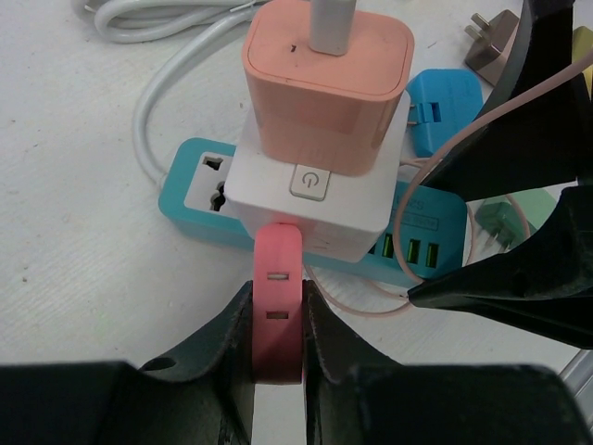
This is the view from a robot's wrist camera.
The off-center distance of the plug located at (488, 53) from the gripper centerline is 0.149m to the right.
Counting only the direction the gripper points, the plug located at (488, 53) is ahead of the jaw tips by 0.193m.
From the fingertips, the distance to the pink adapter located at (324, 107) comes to 0.078m.
